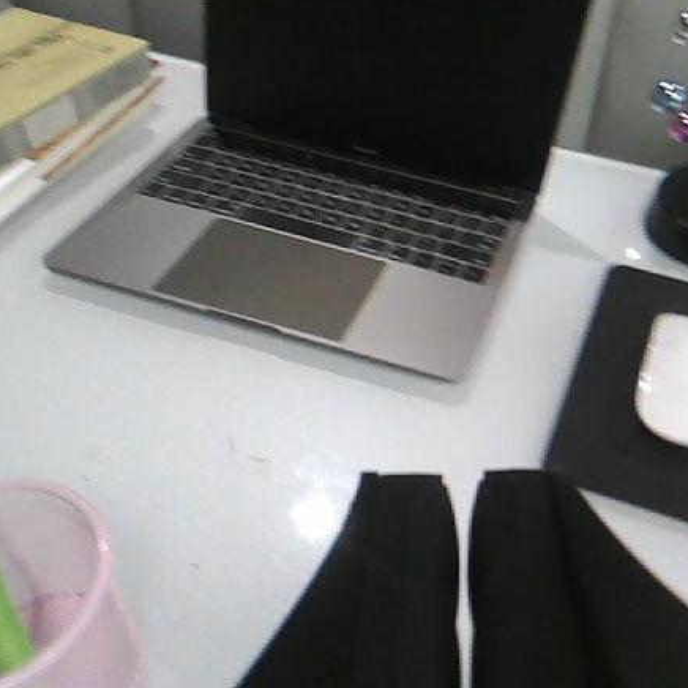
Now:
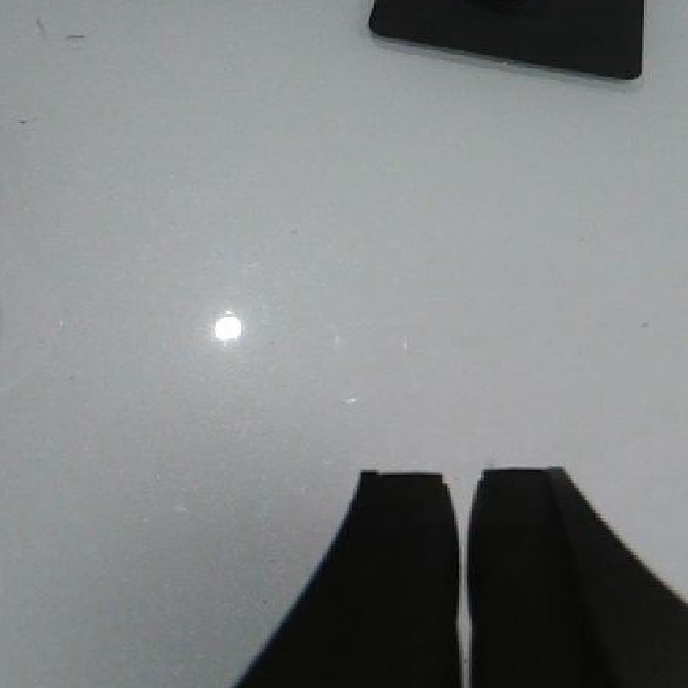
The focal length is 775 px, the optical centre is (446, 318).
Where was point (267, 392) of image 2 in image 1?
out of view
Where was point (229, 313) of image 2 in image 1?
out of view
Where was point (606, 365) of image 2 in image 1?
out of view
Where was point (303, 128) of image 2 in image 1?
hidden
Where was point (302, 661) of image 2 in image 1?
on the gripper
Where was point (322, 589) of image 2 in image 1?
on the gripper
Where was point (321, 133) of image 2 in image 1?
hidden
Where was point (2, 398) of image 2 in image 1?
out of view
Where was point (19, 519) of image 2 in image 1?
out of view
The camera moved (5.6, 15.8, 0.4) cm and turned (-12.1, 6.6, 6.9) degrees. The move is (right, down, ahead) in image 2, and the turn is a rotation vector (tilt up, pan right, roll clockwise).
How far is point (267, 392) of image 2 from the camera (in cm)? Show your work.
Match in image 1: out of view, so can't triangulate
Depth by eye: about 32.6 cm
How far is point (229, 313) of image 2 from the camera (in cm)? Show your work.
Match in image 1: out of view, so can't triangulate
Depth by eye: about 34.5 cm
